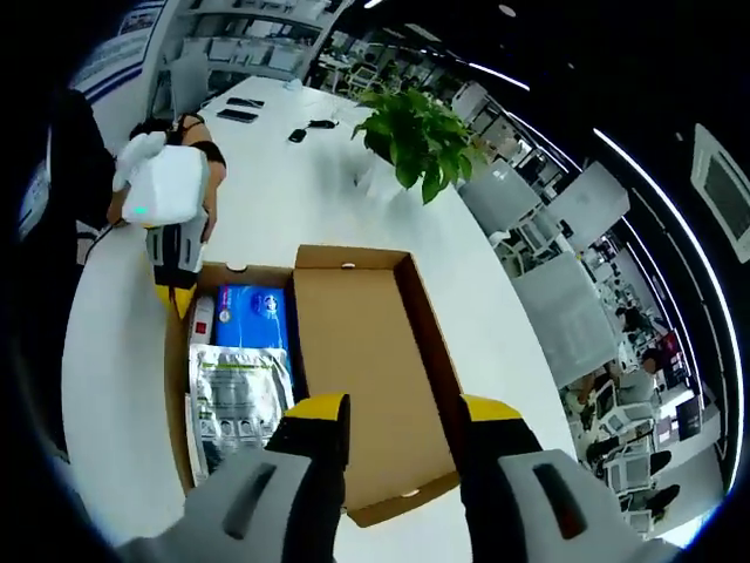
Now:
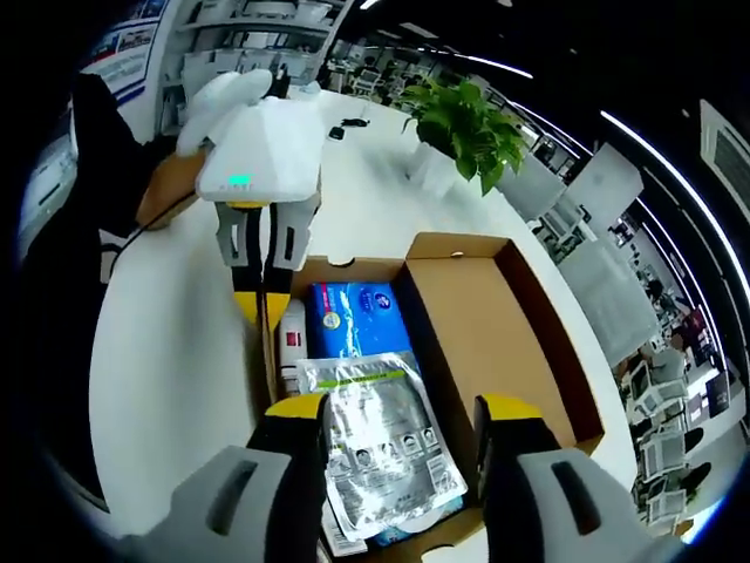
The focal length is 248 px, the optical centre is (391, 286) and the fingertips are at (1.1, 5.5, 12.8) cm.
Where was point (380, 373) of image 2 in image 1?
[252, 364]
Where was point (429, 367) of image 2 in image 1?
[297, 365]
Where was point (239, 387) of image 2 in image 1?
[161, 361]
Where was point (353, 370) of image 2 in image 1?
[230, 357]
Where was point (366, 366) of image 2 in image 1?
[241, 356]
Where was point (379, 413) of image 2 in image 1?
[245, 395]
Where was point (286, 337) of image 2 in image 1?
[196, 325]
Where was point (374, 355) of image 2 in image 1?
[250, 349]
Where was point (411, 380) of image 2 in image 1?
[278, 374]
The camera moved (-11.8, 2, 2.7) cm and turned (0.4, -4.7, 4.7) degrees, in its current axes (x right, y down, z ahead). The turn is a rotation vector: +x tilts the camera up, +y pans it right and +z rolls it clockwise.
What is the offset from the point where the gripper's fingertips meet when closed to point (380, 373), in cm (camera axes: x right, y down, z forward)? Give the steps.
Match in image 1: (252, 364)
Lens distortion: too large to triangulate
Estimated depth ≈ 22.2 cm
Right of the camera ≈ -1.1 cm
Down from the camera ≈ 8.1 cm
From the fingertips = (right, down, depth) − fingertips = (-1.1, 8.1, 22.2) − (1.1, 5.5, 12.8) = (-2.2, 2.6, 9.4) cm
Between the fingers? no
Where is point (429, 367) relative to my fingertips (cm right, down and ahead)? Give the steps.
Match in image 1: (297, 365)
Lens distortion: too large to triangulate
Estimated depth ≈ 24.1 cm
Right of the camera ≈ 3.8 cm
Down from the camera ≈ 8.3 cm
From the fingertips = (right, down, depth) − fingertips = (3.8, 8.3, 24.1) − (1.1, 5.5, 12.8) = (2.7, 2.8, 11.3) cm
Between the fingers? no
